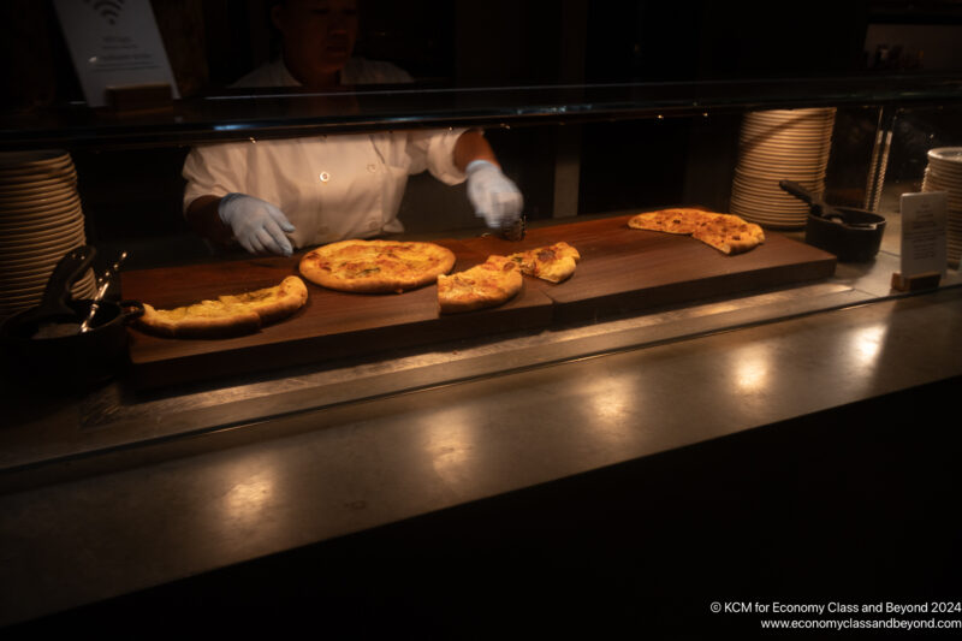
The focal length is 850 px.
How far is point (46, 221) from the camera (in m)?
1.327
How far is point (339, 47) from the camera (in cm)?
178.5
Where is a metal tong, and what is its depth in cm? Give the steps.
Location: (102, 290)
Endpoints: (81, 332), (122, 251)
Apparent size = √((122 - 81)² + (332 - 251)²) = 91 px
Physical size ≈ 14.5 cm
Distance = focal length · physical size / apparent size = 850 · 14.5 / 91 = 135.4 cm
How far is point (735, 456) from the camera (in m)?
1.286
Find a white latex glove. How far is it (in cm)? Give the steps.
Location: (256, 224)
Endpoints: (221, 199), (292, 250)
Apparent size = √((292 - 221)² + (250 - 199)²) = 87 px
Physical size ≈ 15.7 cm
Distance = focal length · physical size / apparent size = 850 · 15.7 / 87 = 153.4 cm
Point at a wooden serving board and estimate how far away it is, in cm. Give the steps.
Location: (415, 313)
Endpoints: (131, 337), (829, 255)
Apparent size = √((829 - 131)² + (337 - 255)²) = 703 px
Physical size ≈ 126.9 cm
Distance = focal length · physical size / apparent size = 850 · 126.9 / 703 = 153.4 cm
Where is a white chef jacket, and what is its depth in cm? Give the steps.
Location: (325, 166)
Endpoints: (183, 173), (452, 161)
Apparent size = √((452 - 183)² + (173 - 161)²) = 269 px
Physical size ≈ 53.1 cm
Distance = focal length · physical size / apparent size = 850 · 53.1 / 269 = 167.8 cm
